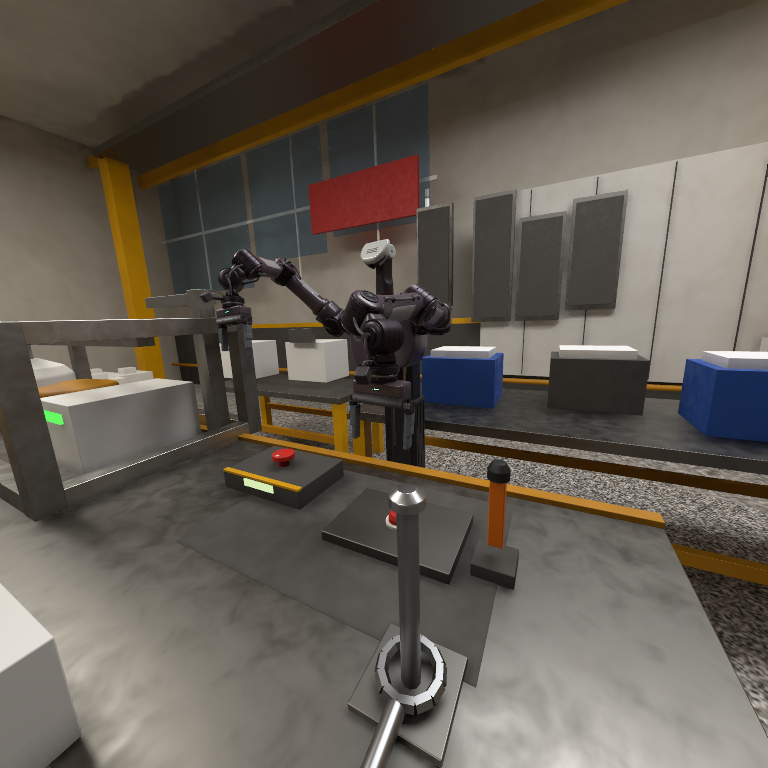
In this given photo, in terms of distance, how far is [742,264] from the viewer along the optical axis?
285.0 cm

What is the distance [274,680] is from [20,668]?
0.247 metres

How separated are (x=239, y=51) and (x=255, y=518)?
537.4 cm

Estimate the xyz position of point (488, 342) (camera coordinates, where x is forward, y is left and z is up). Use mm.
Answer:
(3975, -1292, 513)

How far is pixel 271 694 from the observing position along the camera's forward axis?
0.380m

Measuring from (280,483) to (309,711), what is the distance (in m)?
0.454

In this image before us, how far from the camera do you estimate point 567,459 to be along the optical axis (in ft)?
6.794

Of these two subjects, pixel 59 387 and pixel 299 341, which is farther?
pixel 299 341

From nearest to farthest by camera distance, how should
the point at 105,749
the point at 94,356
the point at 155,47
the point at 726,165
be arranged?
the point at 105,749, the point at 726,165, the point at 155,47, the point at 94,356

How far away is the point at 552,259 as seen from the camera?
11.183 feet

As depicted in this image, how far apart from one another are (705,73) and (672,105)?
30.1 centimetres

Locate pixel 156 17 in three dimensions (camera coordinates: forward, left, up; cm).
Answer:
(331.5, 234.6, 378.0)

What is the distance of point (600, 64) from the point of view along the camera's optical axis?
3.421m

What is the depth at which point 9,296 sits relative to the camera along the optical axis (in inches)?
193.28

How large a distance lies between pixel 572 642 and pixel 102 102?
7.310 m

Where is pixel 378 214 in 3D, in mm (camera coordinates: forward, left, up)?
(4283, 73, 2259)

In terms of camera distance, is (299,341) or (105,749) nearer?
(105,749)

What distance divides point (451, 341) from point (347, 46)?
3180mm

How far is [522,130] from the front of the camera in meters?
3.847

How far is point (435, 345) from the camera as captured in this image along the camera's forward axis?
4.378 meters

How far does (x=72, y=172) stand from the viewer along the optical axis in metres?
5.449

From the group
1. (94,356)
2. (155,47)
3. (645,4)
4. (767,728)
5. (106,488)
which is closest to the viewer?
(106,488)

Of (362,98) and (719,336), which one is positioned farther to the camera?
(362,98)
